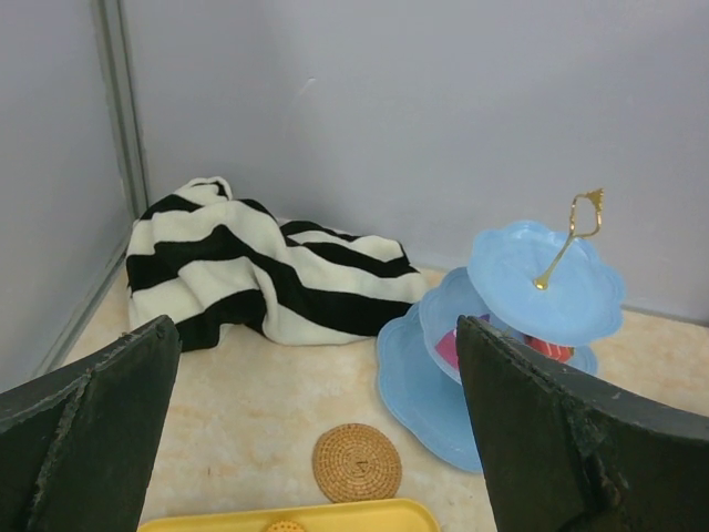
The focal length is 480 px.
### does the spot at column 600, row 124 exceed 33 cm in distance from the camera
yes

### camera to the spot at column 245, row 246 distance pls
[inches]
23.6

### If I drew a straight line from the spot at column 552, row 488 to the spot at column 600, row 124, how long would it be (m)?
0.663

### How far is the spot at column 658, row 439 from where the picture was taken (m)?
0.064

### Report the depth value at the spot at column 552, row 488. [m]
0.091

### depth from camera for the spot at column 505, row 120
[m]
0.654

